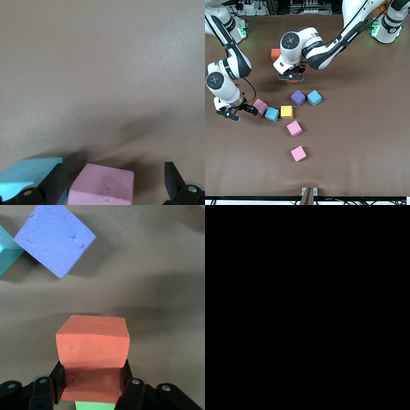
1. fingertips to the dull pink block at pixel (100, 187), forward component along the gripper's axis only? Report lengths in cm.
0.9 cm
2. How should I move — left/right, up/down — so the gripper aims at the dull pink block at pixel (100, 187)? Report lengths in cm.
left: 1.7 cm, down: 3.0 cm
